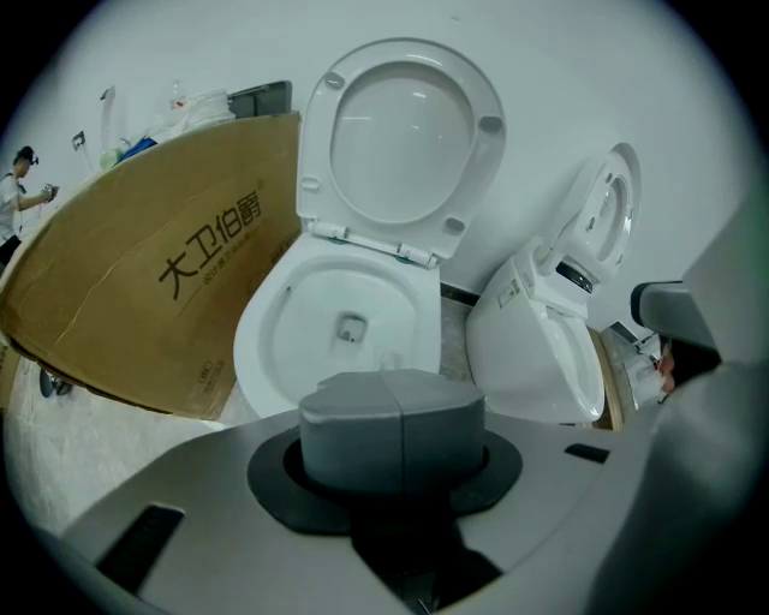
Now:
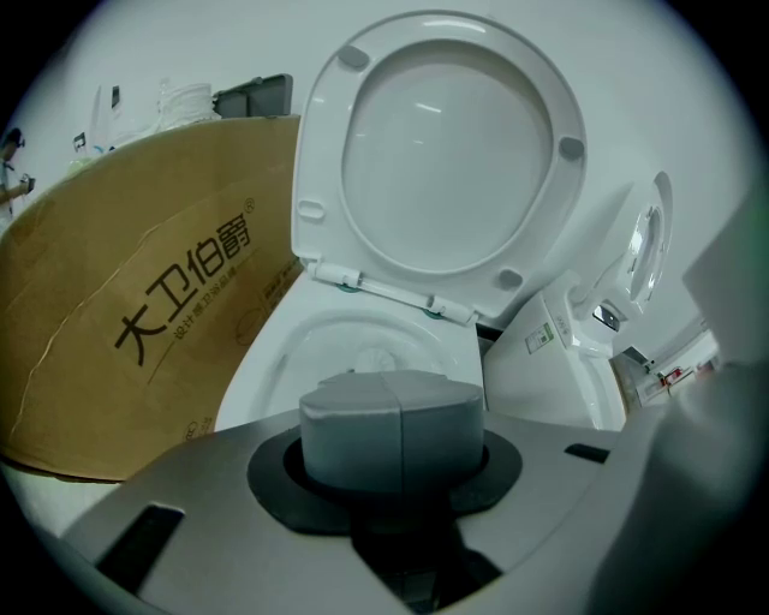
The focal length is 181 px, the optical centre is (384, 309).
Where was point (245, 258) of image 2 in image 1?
[257, 226]
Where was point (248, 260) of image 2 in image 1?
[258, 227]
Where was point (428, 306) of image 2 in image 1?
[397, 252]
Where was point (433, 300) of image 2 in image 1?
[400, 247]
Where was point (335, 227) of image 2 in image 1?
[327, 194]
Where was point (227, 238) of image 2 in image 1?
[244, 209]
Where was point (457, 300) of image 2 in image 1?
[418, 246]
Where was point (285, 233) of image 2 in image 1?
[287, 209]
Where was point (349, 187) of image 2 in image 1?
[335, 167]
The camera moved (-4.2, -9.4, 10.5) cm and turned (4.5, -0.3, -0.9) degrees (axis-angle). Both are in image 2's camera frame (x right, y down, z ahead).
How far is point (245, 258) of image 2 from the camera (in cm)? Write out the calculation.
Same point in image 1: (257, 226)
Lens distortion: too large to triangulate
Estimated depth ~ 36.1 cm
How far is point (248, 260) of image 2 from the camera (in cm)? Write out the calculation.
Same point in image 1: (258, 227)
Lens distortion: too large to triangulate
Estimated depth ~ 36.9 cm
